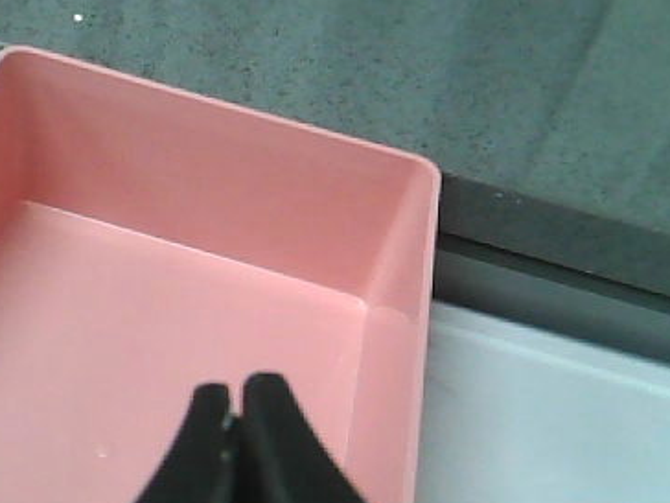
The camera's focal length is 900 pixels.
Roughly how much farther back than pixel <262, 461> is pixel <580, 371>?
45.7 cm behind.
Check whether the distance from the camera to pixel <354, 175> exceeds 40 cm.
yes
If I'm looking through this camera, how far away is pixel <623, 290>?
It's about 54.2 cm away.
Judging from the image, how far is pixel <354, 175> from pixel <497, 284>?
~12.2 cm
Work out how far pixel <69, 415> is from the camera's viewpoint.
Around 42.1 cm.
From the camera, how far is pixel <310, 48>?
Maybe 55.7 cm.
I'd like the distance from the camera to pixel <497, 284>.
Roughly 55.0 cm.
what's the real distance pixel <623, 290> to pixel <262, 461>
Roughly 48.1 cm in a straight line.
